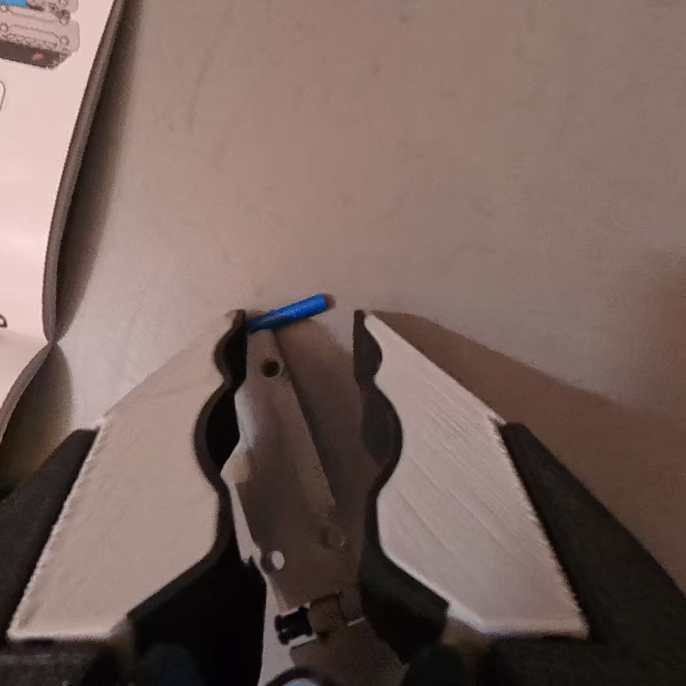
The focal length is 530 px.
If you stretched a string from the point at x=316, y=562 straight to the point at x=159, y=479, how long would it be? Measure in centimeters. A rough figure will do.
About 6cm.
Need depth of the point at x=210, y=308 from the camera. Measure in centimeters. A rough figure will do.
About 16cm.
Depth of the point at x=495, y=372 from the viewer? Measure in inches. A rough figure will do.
About 6in.
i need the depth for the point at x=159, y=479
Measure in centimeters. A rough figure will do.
About 8cm.
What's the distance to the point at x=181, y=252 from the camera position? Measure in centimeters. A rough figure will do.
About 16cm.
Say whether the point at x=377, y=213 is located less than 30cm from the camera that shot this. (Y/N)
Y.
